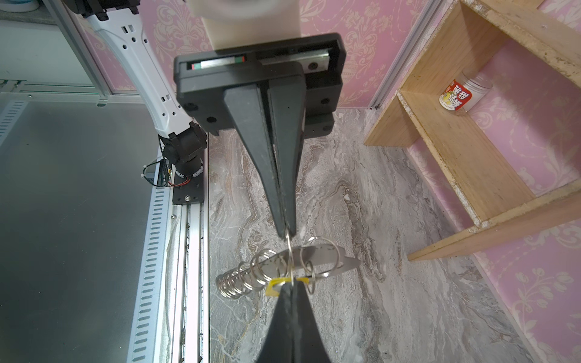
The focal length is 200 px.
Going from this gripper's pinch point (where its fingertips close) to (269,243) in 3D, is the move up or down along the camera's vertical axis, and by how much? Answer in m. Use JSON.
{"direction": "down", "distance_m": 0.100}

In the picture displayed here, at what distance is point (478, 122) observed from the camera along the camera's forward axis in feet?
1.890

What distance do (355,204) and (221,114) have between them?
54.3 cm

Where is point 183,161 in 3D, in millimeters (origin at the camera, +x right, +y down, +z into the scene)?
(-243, -31, 456)

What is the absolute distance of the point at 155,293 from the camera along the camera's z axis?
0.399 meters

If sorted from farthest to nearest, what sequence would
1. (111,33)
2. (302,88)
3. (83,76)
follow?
(83,76)
(111,33)
(302,88)

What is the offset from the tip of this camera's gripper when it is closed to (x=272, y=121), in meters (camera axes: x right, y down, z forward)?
(-0.010, -0.080, 0.020)

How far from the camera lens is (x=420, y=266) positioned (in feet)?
1.779

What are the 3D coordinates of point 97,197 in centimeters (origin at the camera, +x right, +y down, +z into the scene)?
(-45.2, 4.6, 47.3)

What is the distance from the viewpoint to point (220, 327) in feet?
1.288

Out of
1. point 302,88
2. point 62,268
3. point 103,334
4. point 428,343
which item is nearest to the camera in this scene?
point 302,88

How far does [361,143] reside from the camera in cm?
75.9

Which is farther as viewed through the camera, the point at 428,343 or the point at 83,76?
the point at 83,76

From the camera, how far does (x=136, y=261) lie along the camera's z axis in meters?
0.422

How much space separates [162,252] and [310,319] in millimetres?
480

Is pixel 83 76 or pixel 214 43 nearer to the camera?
pixel 214 43

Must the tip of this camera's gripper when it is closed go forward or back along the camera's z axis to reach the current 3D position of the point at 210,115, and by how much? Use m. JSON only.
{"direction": "forward", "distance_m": 0.038}

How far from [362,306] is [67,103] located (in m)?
0.952

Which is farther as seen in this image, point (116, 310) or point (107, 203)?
point (107, 203)

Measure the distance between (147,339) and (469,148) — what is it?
0.780 metres

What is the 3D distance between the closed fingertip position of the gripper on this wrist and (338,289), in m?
0.437

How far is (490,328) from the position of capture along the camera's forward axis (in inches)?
19.34

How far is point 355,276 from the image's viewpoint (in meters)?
0.495

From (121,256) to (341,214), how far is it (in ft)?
1.711

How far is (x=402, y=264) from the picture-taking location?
1.754ft

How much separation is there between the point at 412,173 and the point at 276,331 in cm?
79.4

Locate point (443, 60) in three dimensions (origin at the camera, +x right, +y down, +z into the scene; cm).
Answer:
(38.9, -28.1, 52.4)
